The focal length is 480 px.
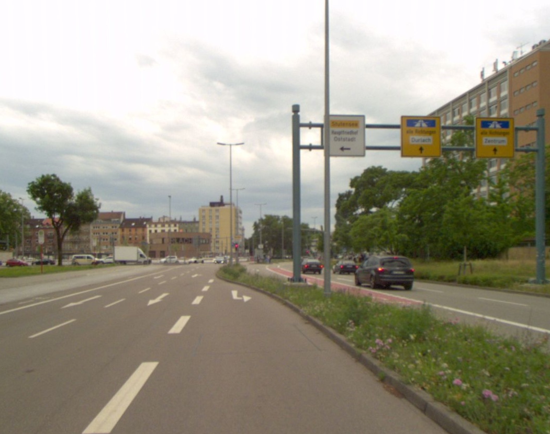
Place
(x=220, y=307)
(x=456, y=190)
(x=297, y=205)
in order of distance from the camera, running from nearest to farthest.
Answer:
(x=220, y=307)
(x=297, y=205)
(x=456, y=190)

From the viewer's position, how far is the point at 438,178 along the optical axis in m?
52.9

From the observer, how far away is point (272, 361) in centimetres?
743

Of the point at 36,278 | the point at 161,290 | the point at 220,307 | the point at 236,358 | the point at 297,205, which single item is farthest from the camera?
the point at 36,278

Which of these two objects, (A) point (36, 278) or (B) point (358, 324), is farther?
(A) point (36, 278)

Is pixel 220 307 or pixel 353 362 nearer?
pixel 353 362

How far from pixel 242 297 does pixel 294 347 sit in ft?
32.8

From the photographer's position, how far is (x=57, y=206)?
52.5 m

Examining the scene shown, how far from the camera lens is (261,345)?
8.80 metres

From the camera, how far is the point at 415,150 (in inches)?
826

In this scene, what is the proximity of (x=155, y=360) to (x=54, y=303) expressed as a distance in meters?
12.3

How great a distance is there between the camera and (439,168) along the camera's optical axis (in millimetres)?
51633

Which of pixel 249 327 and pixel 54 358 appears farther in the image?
pixel 249 327

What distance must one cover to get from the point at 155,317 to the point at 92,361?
5.68 m

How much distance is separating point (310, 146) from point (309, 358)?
13.9 metres

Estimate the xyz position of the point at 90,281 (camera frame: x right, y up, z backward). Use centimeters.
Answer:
(-1312, -456, -3204)

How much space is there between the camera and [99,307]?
52.9 feet

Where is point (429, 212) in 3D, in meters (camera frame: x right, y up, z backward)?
(15.32, 0.23, -50.90)

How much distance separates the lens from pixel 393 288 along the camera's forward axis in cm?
2186

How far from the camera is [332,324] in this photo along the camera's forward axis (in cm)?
983

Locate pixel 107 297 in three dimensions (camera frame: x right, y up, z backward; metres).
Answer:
(-7.54, -3.56, -20.21)

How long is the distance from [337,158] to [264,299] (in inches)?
270

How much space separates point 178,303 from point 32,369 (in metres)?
10.1
